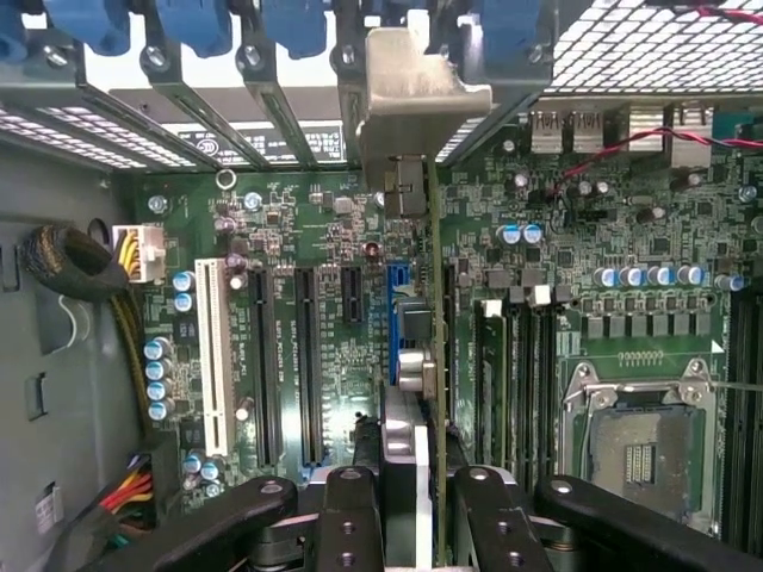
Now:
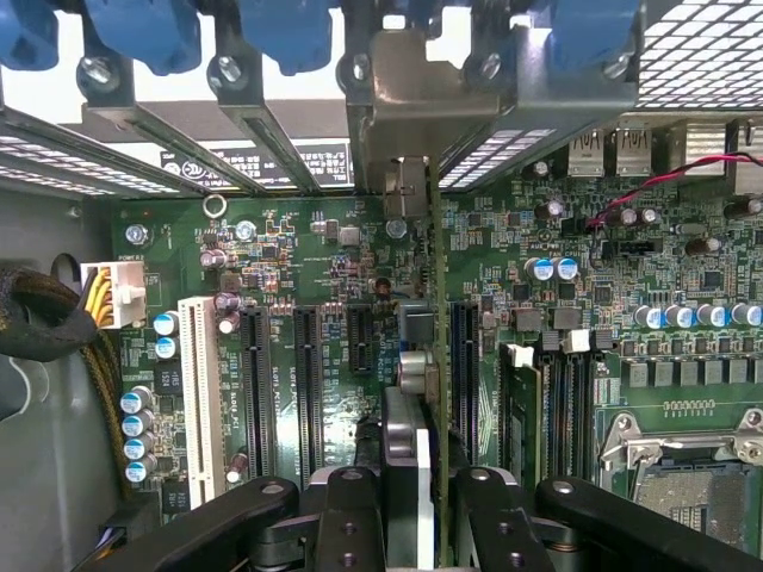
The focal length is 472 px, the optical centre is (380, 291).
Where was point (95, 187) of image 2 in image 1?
[128, 159]
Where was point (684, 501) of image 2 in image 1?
[636, 439]
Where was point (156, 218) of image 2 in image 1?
[175, 190]
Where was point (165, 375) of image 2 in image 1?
[182, 327]
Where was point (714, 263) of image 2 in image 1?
[662, 231]
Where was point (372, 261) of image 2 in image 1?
[363, 228]
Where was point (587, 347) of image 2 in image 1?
[548, 300]
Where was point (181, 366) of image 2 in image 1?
[197, 317]
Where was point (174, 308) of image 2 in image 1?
[191, 267]
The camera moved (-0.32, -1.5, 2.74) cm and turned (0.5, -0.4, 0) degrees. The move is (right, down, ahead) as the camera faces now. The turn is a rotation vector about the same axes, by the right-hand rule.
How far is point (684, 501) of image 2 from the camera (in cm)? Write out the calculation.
In image 1: (636, 439)
Lens distortion: small
Corrected for the turn = (636, 439) rotated by (-0.5, 0.4, 0) degrees = (641, 444)
Parallax in y = 444 - 501 = -57 px
Pixels from centre = 444 - 291 = 153 px
Depth = (focal length * move down - pixels from centre * move ahead) / parallax = (472 * (-1.5) - 153 * 2.74) / (-57) = (-708 - 419.22) / (-57) = -1127.22 / (-57) = 19.8 cm
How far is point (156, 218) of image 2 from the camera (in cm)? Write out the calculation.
In image 1: (175, 190)
Lens distortion: small
Corrected for the turn = (175, 190) rotated by (-0.5, 0.4, 0) degrees = (179, 195)
Parallax in x = 179 - 156 = 23 px
Pixels from centre = 179 - 380 = -201 px
Depth = (focal length * move right - pixels from centre * move ahead) / parallax = (472 * (-0.32) - (-201) * 2.74) / 23 = (-151.04 - (-550.74)) / 23 = 399.7 / 23 = 17.4 cm
